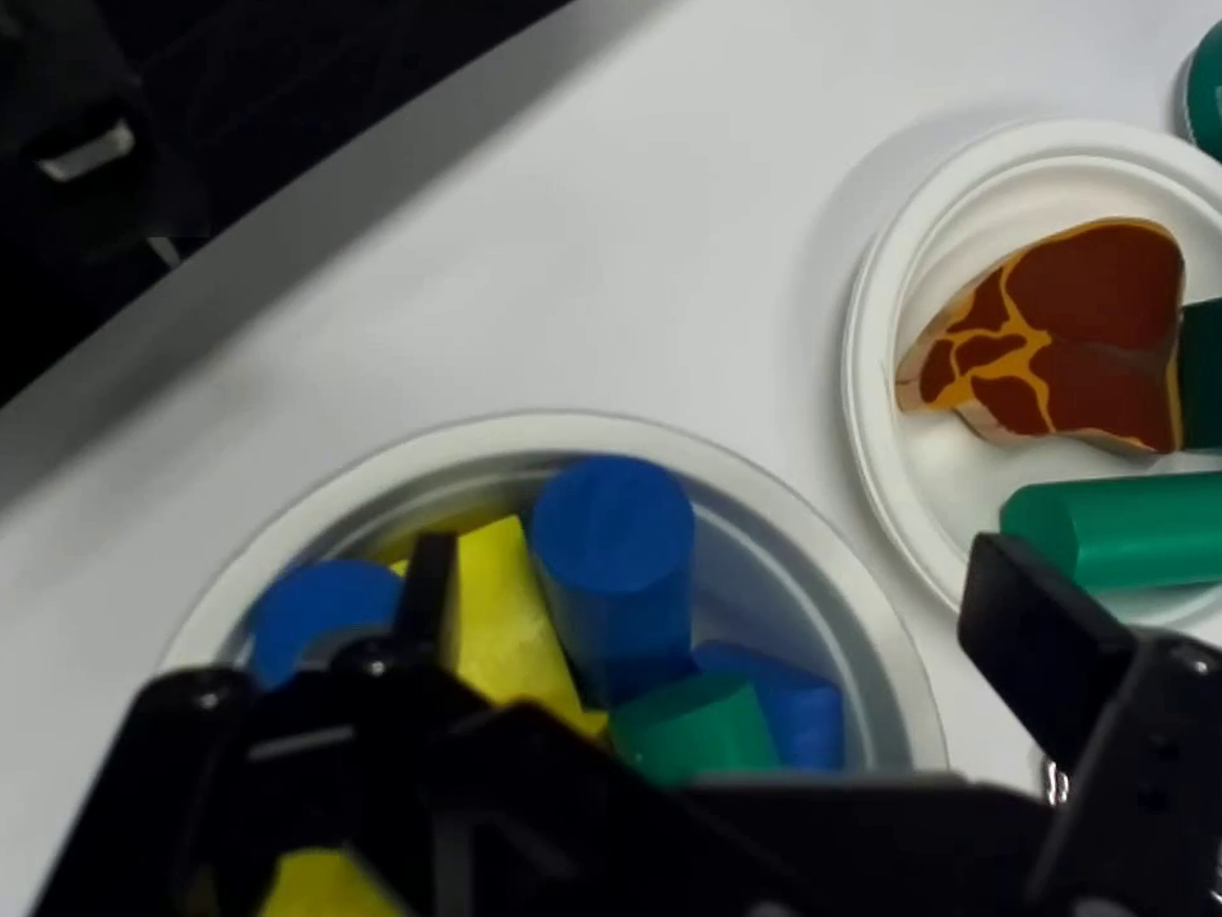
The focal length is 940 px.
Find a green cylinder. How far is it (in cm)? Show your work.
Position in the image: (1163, 529)
Edge pixels: (1138, 476), (1146, 586)
Size in pixels = √((1146 - 1138)² + (586 - 476)²) = 110 px
Real size ≈ 2.9 cm
Distance from the camera = focal length · real size / size in pixels = 940 · 2.9 / 110 = 24.8 cm
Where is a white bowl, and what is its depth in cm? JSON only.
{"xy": [788, 596], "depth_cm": 21.3}
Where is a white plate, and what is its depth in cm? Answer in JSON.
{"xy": [1050, 175], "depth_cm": 25.7}
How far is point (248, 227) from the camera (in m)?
0.228
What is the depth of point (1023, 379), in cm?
25.0
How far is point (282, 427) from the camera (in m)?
0.226
